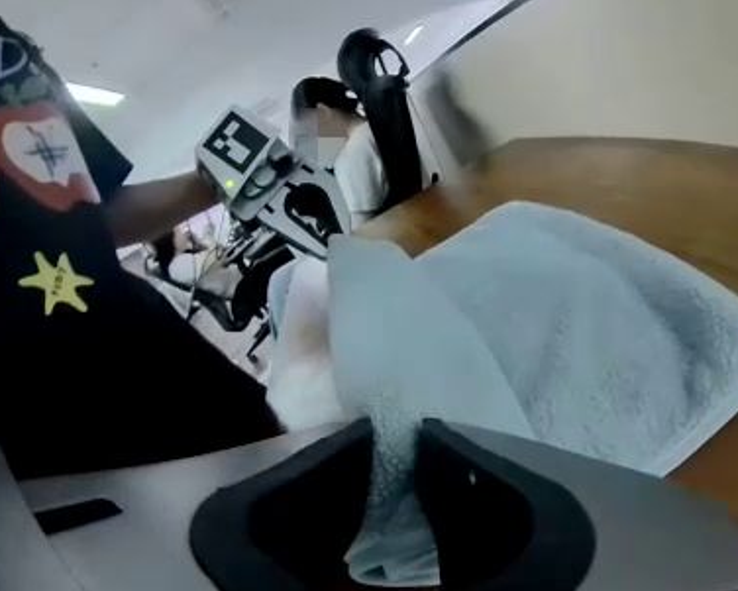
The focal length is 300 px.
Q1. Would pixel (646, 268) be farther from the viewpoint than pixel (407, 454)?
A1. yes

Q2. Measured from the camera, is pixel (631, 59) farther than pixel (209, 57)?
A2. no

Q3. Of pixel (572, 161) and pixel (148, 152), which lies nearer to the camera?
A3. pixel (572, 161)

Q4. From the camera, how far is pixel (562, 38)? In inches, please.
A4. 12 in

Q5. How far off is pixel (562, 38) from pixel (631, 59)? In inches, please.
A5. 5 in

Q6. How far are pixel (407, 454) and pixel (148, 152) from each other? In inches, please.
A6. 191 in

